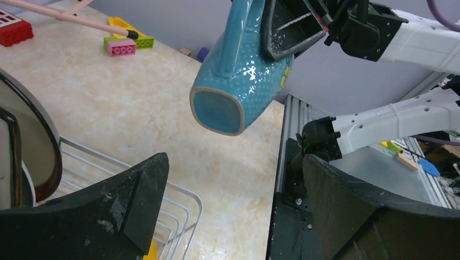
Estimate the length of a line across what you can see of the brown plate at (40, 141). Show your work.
Real size ≈ 12.9 cm
Edge pixels: (12, 77), (55, 189)
Size in the image = √((55 - 12)² + (189 - 77)²) = 120 px
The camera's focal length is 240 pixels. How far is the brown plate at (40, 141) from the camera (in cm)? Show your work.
Distance = focal length · real size / size in the image = 240 · 12.9 / 120 = 25.8 cm
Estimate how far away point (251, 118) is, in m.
0.193
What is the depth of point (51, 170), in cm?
25.6
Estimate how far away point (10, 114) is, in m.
0.161
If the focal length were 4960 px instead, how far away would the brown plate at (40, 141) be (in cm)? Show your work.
Distance = focal length · real size / size in the image = 4960 · 12.9 / 120 = 533.2 cm
